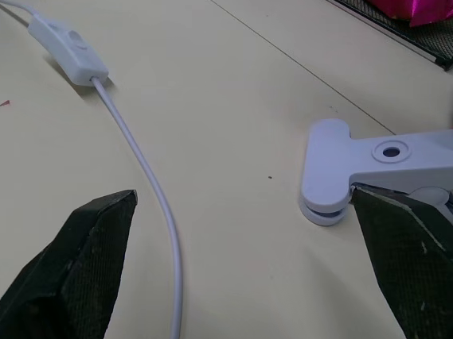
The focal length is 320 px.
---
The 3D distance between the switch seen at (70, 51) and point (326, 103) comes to 8 in.
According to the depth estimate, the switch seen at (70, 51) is 9 in from the camera.
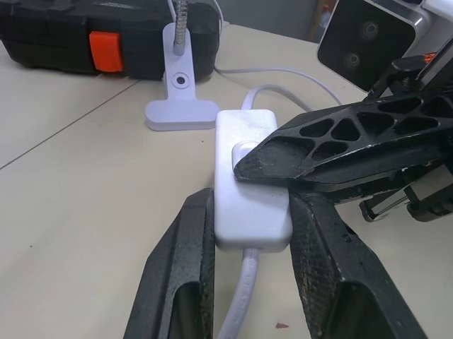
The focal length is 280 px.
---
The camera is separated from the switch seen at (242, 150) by 4 in.
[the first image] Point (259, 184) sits 8 in from the camera.
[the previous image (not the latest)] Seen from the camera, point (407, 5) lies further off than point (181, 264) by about 8 in.
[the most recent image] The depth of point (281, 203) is 3 in.
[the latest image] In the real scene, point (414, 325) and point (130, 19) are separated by 14 in, point to point.
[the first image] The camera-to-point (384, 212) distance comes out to 3 in.
